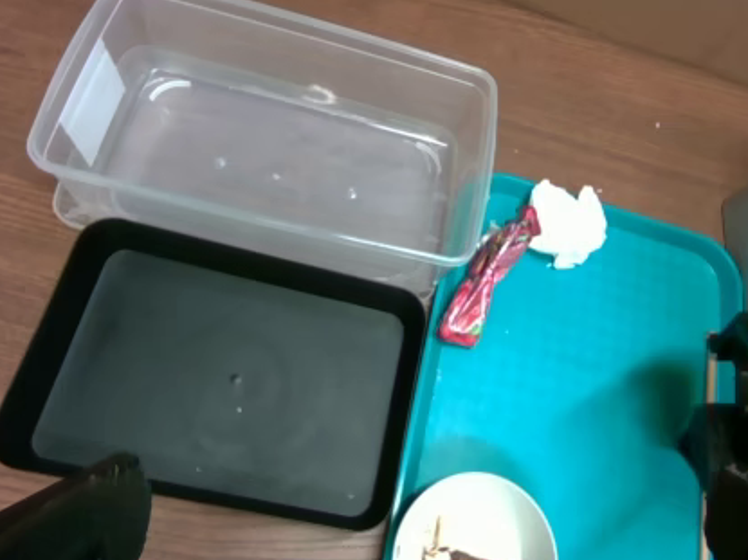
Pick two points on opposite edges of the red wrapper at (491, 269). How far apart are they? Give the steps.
Actual size ≈ 13.8 cm
Opposite edges: (451, 342), (527, 207)
Size in the image = √((527 - 451)² + (342 - 207)²) = 155 px
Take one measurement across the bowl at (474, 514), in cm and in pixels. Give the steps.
Actual size ≈ 11.3 cm
Opposite edges: (397, 536), (552, 536)
Size in the image = 552 - 397 = 155 px
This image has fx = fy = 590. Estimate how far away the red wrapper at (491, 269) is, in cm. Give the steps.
Distance = focal length × actual size / size in the image = 590 × 13.8 / 155 = 52.5 cm
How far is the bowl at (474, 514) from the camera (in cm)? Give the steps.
Distance = focal length × actual size / size in the image = 590 × 11.3 / 155 = 43.0 cm
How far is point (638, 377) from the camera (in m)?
0.54
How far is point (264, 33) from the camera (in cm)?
48.3
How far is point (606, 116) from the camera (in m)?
0.65
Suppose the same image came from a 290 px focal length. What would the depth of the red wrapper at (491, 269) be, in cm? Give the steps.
Distance = focal length × actual size / size in the image = 290 × 13.8 / 155 = 25.8 cm
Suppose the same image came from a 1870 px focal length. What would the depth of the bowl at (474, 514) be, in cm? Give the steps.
Distance = focal length × actual size / size in the image = 1870 × 11.3 / 155 = 136.3 cm
